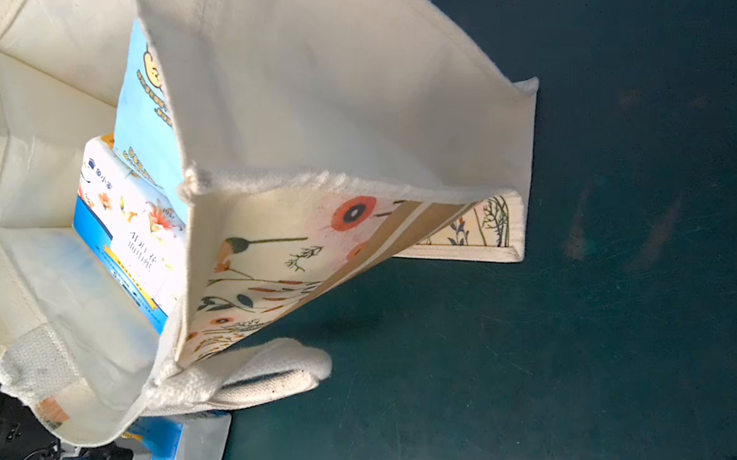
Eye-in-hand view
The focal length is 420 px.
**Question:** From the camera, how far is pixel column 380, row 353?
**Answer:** around 363 millimetres

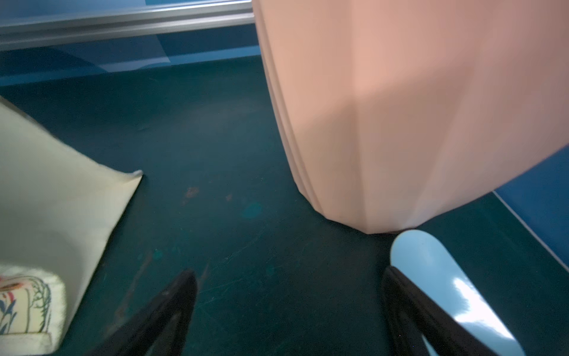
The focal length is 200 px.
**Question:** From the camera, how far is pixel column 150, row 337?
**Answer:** around 75 millimetres

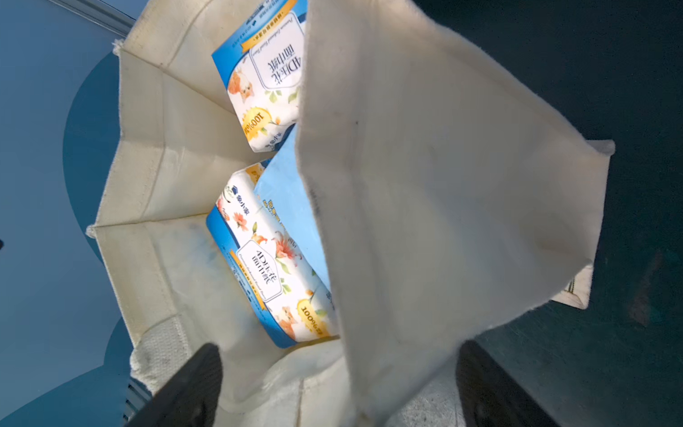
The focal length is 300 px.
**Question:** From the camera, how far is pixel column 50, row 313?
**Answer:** around 567 millimetres

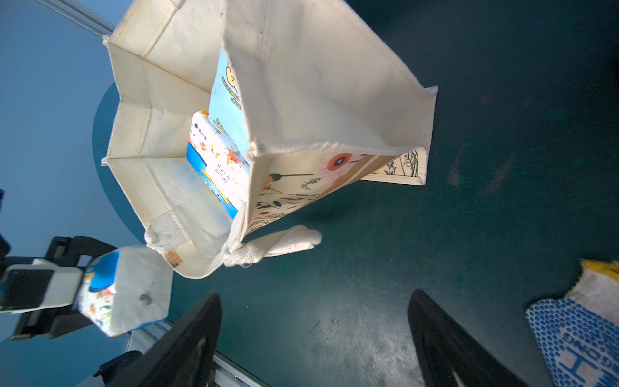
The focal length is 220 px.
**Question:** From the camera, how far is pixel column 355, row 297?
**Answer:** around 326 millimetres

